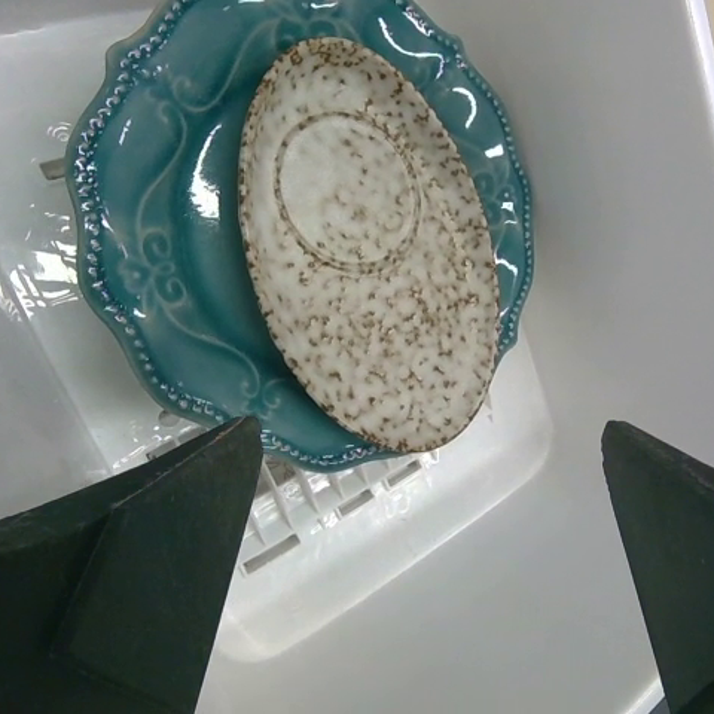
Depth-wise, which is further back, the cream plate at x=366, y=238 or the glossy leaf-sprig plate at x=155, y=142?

the cream plate

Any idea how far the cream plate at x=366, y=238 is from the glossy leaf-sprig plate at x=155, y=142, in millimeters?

~86 millimeters

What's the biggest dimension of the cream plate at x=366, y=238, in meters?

~0.172 meters

